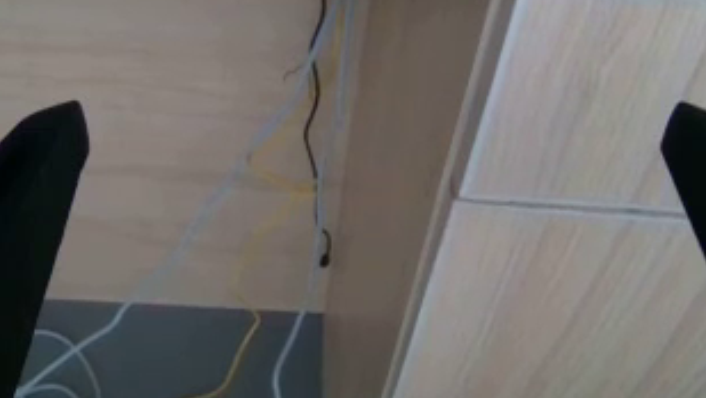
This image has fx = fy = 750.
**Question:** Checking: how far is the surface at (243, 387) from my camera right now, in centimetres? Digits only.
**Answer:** 113.0

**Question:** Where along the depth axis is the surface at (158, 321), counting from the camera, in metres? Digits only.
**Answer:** 1.185

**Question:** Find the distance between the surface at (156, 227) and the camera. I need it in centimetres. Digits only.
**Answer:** 108.3

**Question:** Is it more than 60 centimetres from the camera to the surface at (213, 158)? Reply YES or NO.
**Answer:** YES

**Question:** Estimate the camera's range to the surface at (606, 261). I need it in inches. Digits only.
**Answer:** 17.1

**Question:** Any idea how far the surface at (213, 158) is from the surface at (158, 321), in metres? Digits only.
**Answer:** 0.340

